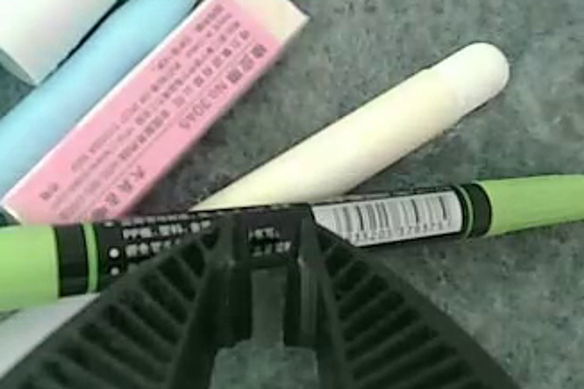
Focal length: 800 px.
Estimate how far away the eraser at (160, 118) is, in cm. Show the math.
Real size ≈ 1.6 cm
Opposite edges: (123, 81), (190, 148)
Apparent size = √((190 - 123)² + (148 - 81)²) = 95 px
Depth = focal length · real size / apparent size = 800 · 1.6 / 95 = 13.5 cm
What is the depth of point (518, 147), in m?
0.165
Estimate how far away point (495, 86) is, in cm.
15.7
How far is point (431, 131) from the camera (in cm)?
15.0
